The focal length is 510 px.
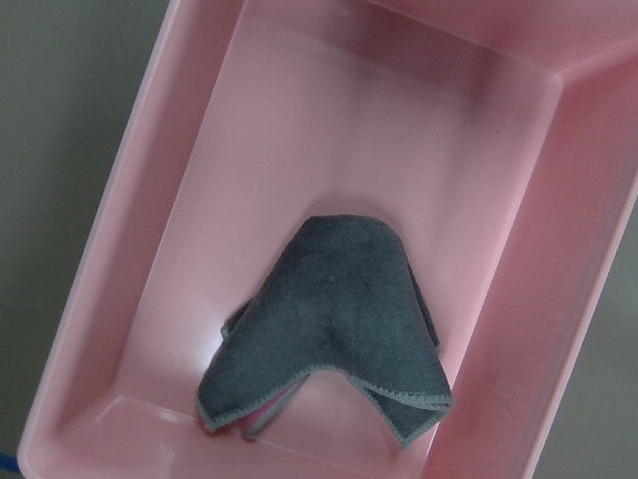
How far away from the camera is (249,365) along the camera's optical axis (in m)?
0.299

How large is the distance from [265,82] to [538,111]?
18.6 centimetres

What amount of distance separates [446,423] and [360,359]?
0.328 ft

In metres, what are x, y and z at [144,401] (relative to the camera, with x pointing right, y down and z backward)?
(-0.117, 0.109, -0.342)

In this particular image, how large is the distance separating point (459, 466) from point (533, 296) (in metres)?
0.115

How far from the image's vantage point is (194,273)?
342 millimetres

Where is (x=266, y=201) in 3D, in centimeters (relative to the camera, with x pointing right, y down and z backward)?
(-3.5, -2.6, -34.3)

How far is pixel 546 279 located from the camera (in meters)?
0.299

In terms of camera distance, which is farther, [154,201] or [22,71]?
[22,71]

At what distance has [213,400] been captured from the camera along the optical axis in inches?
11.83

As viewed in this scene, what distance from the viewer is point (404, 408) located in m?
0.324

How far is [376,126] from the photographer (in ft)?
1.132

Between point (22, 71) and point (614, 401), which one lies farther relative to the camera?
point (614, 401)

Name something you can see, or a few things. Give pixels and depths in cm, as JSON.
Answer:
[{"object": "pink tray", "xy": [121, 309], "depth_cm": 30.9}, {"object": "grey cloth", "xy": [330, 320], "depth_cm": 29.7}]

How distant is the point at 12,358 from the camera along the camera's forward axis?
33.9 cm

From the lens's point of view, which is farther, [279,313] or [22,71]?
[22,71]

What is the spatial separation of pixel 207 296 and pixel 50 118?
0.513 ft

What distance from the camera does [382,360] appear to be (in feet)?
0.955
